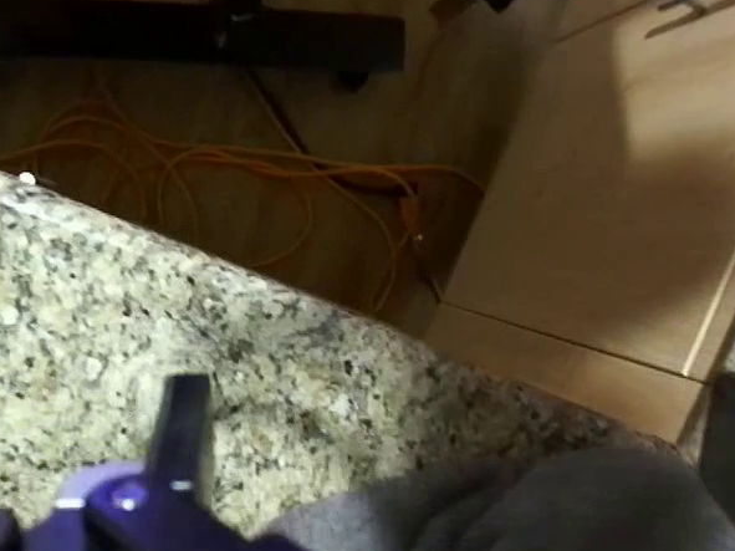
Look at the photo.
Q: Of the two, the spot at <365, 312> and the spot at <542, 245>, which one is farther back?
A: the spot at <365, 312>
Q: How far away from the viewer does the spot at <610, 87> sit?
A: around 111.8 cm
Q: What's the distance from my viewpoint to the spot at <632, 498>?
A: around 52.4 cm
